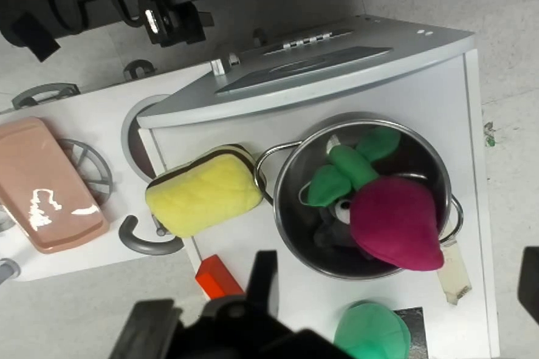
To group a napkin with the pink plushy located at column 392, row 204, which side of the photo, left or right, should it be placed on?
right
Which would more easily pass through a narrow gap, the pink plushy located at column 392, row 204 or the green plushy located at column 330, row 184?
the green plushy
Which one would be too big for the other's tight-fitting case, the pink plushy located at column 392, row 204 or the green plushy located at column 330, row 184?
the pink plushy
